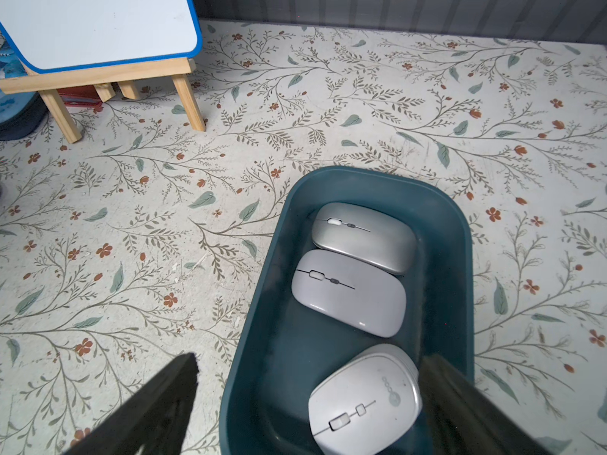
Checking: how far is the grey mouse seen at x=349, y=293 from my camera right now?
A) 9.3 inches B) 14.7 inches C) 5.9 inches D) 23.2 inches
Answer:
A)
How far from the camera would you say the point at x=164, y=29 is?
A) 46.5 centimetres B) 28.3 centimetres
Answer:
B)
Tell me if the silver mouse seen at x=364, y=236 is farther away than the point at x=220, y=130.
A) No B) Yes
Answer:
A)
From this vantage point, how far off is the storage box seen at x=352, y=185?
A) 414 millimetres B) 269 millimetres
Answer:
B)
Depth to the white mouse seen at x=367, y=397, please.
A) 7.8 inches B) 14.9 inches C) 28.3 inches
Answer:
A)
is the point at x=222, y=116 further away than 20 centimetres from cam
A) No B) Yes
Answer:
B)
